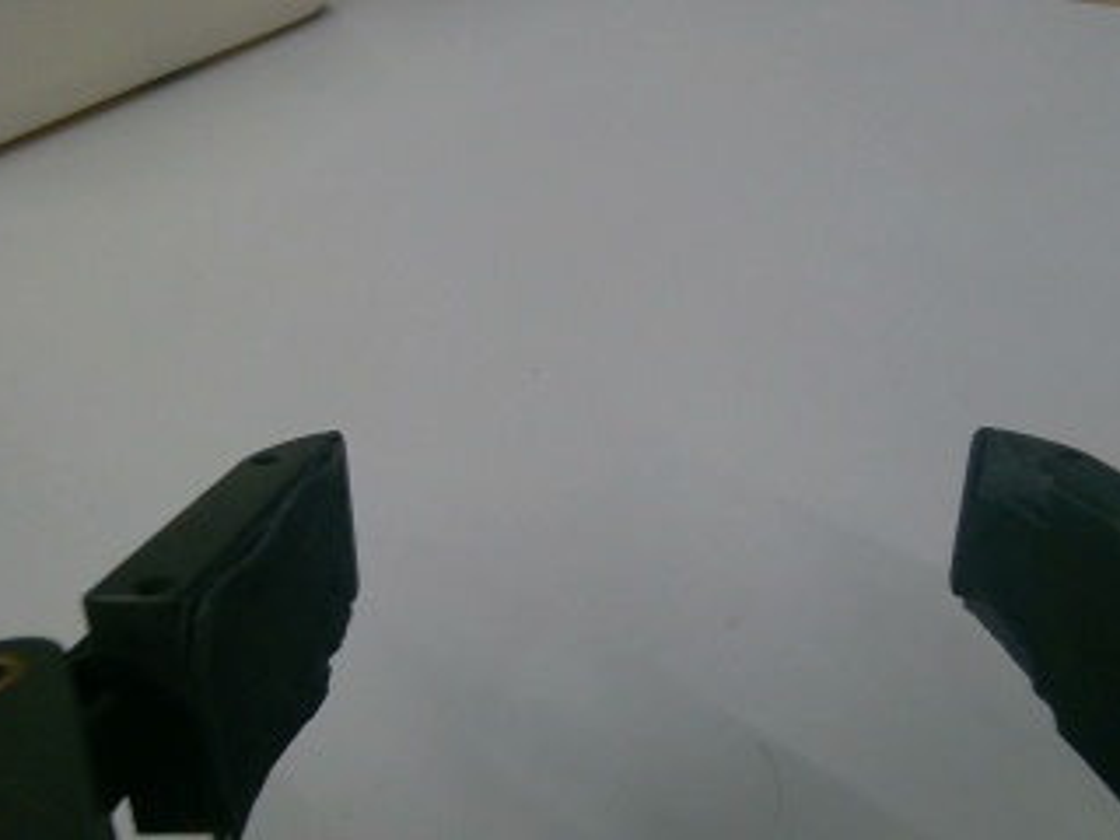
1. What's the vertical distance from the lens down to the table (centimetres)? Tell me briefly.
The lens's height over the table is 12.9 cm.
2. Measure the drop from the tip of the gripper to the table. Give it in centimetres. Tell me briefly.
To bring its tips level with the table, the hand must descend 4.3 cm.
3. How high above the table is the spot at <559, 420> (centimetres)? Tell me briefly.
Relative to the table, the height of the spot at <559, 420> is 0.0 cm.
